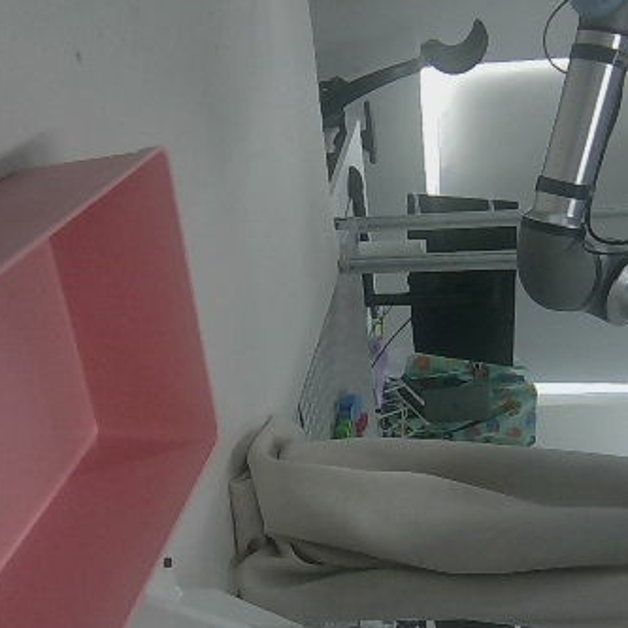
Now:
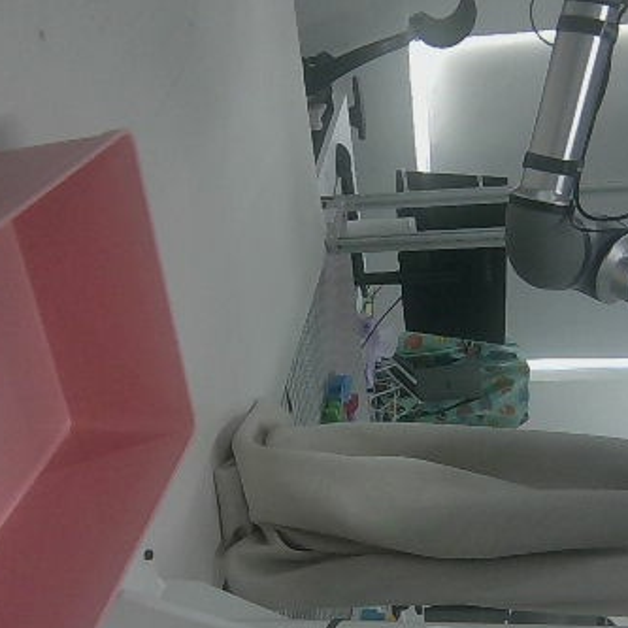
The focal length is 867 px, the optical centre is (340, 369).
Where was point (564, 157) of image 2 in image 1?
[576, 181]
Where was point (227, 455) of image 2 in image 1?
[242, 468]
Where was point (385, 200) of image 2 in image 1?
[396, 222]
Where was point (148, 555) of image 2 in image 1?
[167, 563]
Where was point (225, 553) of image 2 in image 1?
[239, 565]
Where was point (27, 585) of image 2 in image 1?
[58, 584]
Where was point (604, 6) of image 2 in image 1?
[616, 35]
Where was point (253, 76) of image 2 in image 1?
[272, 99]
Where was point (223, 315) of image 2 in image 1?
[240, 331]
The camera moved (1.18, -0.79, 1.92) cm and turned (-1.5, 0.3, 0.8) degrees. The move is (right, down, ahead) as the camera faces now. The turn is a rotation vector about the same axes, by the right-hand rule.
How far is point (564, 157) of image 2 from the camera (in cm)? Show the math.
In image 1: (576, 181)
Lens distortion: small
Without the rotation = (576, 181) rotated by (1.5, -0.3, -0.8) degrees = (570, 154)
Shift in x = 570 - 564 = 6 px, too small to triangulate
Depth ~ 120.8 cm
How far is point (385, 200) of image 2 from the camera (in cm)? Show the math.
In image 1: (396, 222)
Lens distortion: small
Without the rotation = (396, 222) rotated by (1.5, -0.3, -0.8) degrees = (389, 198)
Shift in x = 389 - 385 = 4 px, too small to triangulate
Depth ~ 201.5 cm
